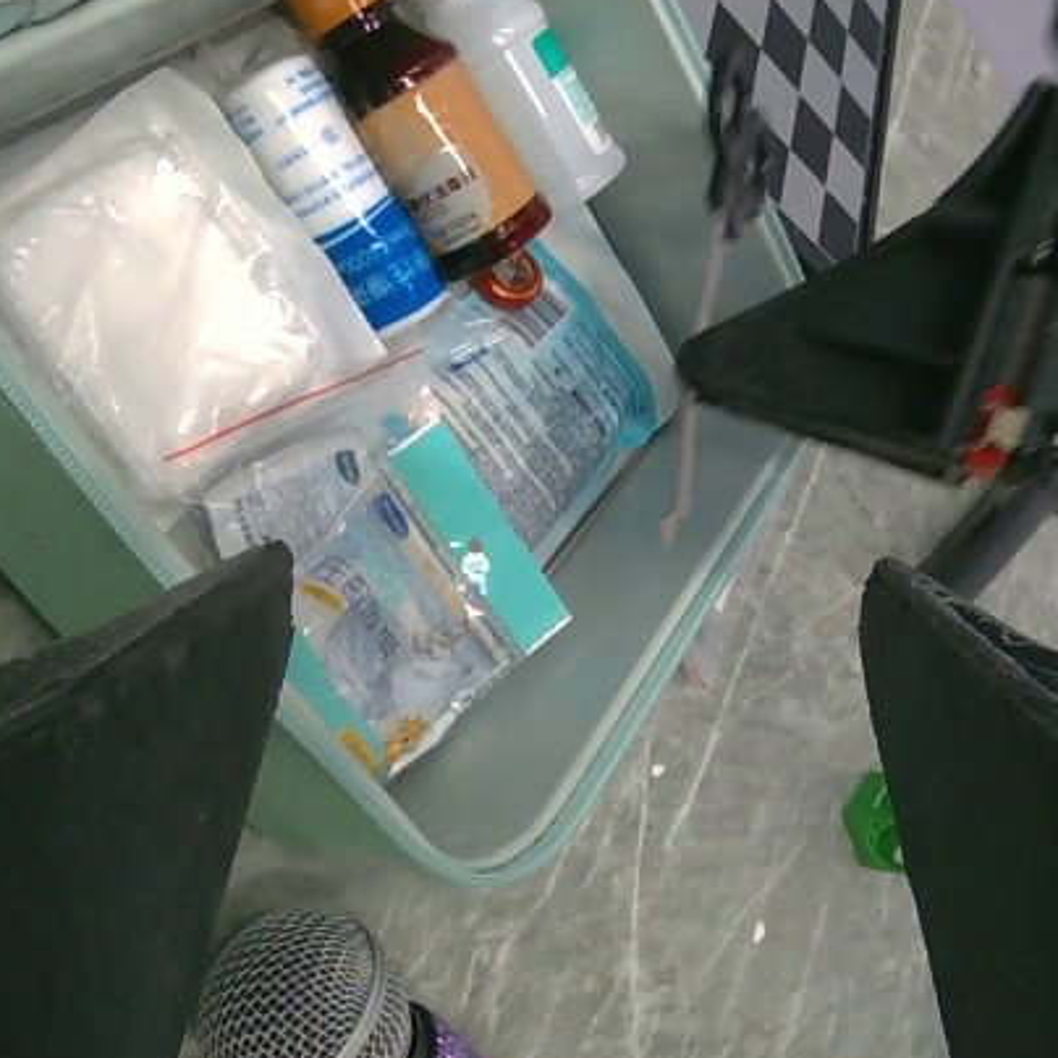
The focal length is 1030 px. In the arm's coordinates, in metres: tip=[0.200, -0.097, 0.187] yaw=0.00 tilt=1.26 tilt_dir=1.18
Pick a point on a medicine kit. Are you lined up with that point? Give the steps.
Medicine kit: at (464, 454)
Spot straight below the gripper: (105, 601)
Offset right in the image ≈ 0.094 m
Offset up in the image ≈ 0.049 m
Image right, in the arm's axes = (cos(yaw), sin(yaw)) = (cos(0.00), sin(0.00)) = (1.000, 0.000)
Image up, in the arm's axes = (-sin(yaw), cos(yaw)) = (0.000, 1.000)
Move = offset right × image right + offset up × image up = 0.094 × (1.000, 0.000) + 0.049 × (0.000, 1.000) = (0.094, 0.049) m
Target = tip + move = (0.200, -0.097) + (0.094, 0.049) = (0.294, -0.048) m
Length of the move = √(0.094² + 0.049²) = 0.106 m
Lined up (within 0.02 m)? 0.106 ≥ 0.02, so no
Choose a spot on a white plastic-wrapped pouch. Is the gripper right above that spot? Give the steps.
White plastic-wrapped pouch: at (142, 263)
Spot straight below the gripper: (105, 601)
Offset right in the image ≈ -0.002 m
Offset up in the image ≈ 0.086 m
Image right, in the arm's axes = (cos(yaw), sin(yaw)) = (cos(0.00), sin(0.00)) = (1.000, 0.000)
Image up, in the arm's axes = (-sin(yaw), cos(yaw)) = (0.000, 1.000)
Move = offset right × image right + offset up × image up = -0.002 × (1.000, 0.000) + 0.086 × (0.000, 1.000) = (-0.002, 0.086) m
Target = tip + move = (0.200, -0.097) + (-0.002, 0.086) = (0.198, -0.011) m
Length of the move = √((-0.002)² + 0.086²) = 0.086 m
Lined up (within 0.02 m)? 0.086 ≥ 0.02, so no
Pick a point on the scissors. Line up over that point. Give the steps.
Scissors: at (750, 153)
Spot straight below the gripper: (105, 601)
Offset right in the image ≈ 0.140 m
Offset up in the image ≈ 0.143 m
Image right, in the arm's axes = (cos(yaw), sin(yaw)) = (cos(0.00), sin(0.00)) = (1.000, 0.000)
Image up, in the arm's axes = (-sin(yaw), cos(yaw)) = (0.000, 1.000)
Move = offset right × image right + offset up × image up = 0.140 × (1.000, 0.000) + 0.143 × (0.000, 1.000) = (0.140, 0.143) m
Target = tip + move = (0.200, -0.097) + (0.140, 0.143) = (0.340, 0.046) m
Length of the move = √(0.140² + 0.143²) = 0.200 m
Lined up before moving (within 0.02 m)? 0.200 ≥ 0.02, so no
